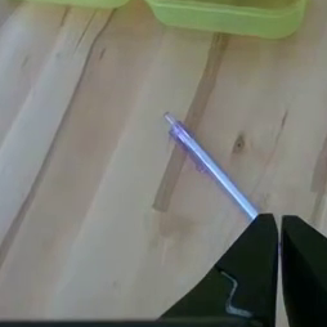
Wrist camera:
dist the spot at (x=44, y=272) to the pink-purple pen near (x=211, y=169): 14 cm
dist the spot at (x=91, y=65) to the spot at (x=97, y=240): 15 cm
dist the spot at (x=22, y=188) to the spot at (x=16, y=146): 4 cm
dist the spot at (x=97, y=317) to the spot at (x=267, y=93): 21 cm
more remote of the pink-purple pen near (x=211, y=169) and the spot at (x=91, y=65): the spot at (x=91, y=65)
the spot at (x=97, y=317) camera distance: 30 cm
